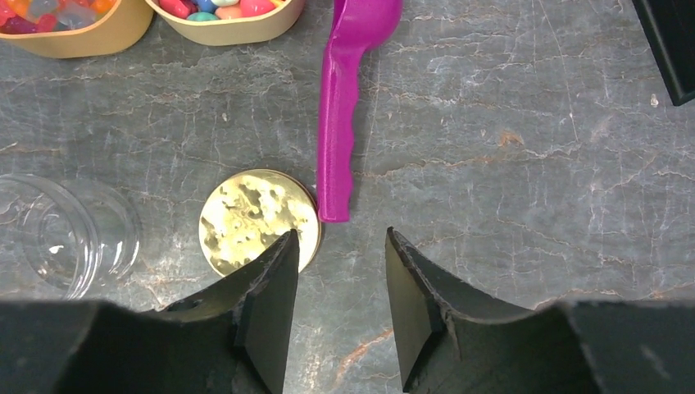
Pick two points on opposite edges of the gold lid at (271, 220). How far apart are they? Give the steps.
True span ≈ 8.0 cm
Edges: (199, 224), (317, 218)
Span in pixels = √((317 - 199)² + (224 - 218)²) = 118 px
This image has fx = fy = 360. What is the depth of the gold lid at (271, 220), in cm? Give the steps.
Depth = focal length · true span / span in pixels = 360 · 8.0 / 118 = 24.4 cm
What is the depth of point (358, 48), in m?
0.219
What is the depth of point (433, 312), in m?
0.075
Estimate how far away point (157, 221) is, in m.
0.249
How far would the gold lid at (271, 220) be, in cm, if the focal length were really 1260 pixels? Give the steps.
Depth = focal length · true span / span in pixels = 1260 · 8.0 / 118 = 85.4 cm
